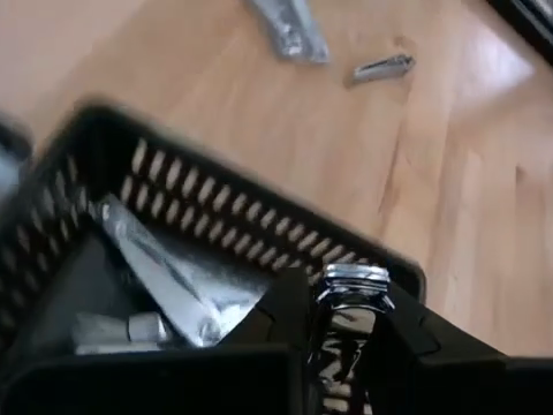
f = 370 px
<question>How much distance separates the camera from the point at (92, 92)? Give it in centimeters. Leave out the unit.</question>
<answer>18.7</answer>
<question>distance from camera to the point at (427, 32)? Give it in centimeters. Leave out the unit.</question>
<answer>36.5</answer>
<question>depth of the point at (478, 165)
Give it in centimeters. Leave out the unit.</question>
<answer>32.3</answer>
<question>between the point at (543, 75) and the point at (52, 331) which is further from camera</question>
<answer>point at (543, 75)</answer>
